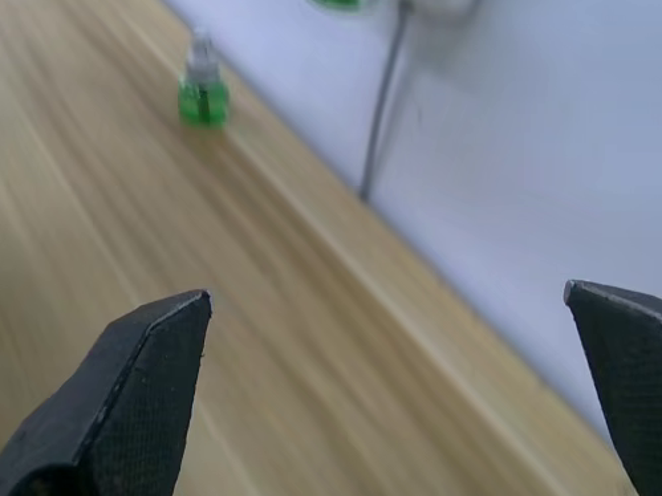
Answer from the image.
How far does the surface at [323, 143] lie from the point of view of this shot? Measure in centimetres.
46.2 cm.
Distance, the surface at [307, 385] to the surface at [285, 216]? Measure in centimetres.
13.7 cm.
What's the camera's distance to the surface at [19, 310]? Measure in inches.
12.4 in.
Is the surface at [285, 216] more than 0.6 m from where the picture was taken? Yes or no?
No.
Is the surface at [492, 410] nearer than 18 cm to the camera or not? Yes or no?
No.
